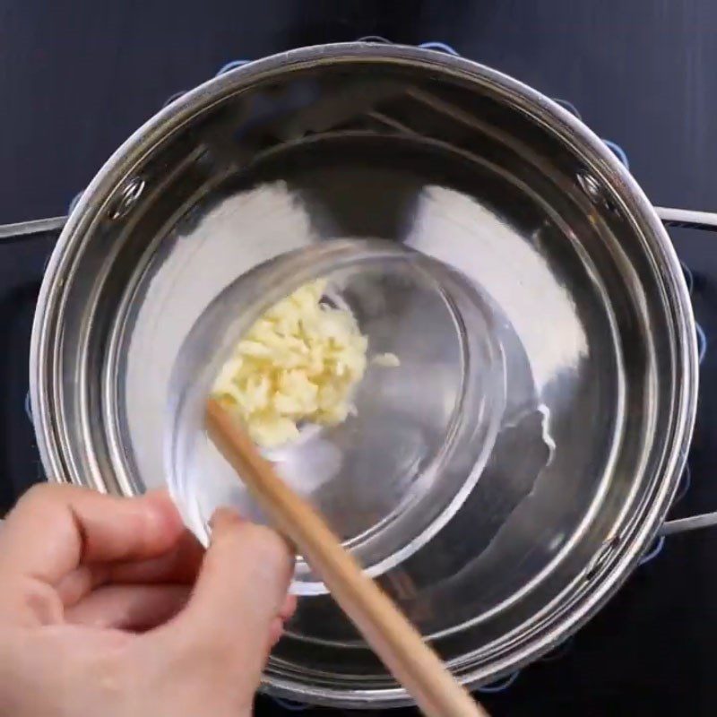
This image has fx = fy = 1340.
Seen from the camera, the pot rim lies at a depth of 0.448 m.
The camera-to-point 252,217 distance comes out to 0.512 m.
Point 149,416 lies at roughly 0.499 m from the camera.
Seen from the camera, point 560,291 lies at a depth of 0.508 m.
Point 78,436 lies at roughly 0.478 m from the camera.
